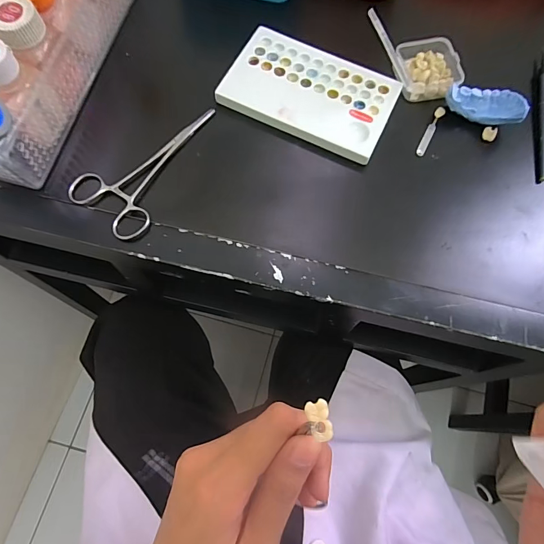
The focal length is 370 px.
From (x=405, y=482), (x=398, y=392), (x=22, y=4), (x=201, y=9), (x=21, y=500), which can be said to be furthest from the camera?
(x=21, y=500)

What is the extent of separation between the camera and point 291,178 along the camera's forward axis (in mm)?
345

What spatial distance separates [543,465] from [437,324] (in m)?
0.18

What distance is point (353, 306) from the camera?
29.3cm

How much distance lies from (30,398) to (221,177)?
0.74 metres

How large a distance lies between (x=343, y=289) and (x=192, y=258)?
126 millimetres

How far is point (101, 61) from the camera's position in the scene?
0.37 metres

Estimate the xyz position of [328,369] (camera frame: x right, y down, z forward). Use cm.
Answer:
(6.6, 11.6, 41.6)

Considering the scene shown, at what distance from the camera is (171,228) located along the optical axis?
313mm

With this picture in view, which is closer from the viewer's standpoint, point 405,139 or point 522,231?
point 522,231

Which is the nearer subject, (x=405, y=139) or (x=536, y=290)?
(x=536, y=290)

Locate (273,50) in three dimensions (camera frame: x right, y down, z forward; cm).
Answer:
(0.2, -20.8, 37.8)

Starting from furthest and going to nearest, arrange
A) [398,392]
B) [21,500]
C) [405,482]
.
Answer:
[21,500] → [398,392] → [405,482]

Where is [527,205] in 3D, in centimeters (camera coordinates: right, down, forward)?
(23.3, -5.8, 33.9)

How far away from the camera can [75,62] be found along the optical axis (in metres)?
0.33

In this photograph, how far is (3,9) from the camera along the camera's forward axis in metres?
0.29

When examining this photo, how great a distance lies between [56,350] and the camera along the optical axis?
2.720ft

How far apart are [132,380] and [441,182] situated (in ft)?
1.25

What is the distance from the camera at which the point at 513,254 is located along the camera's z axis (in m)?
0.32

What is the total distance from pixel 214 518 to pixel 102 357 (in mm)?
345

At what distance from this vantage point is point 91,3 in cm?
33.6

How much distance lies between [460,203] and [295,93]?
0.18 metres

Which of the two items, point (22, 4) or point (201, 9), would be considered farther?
point (201, 9)
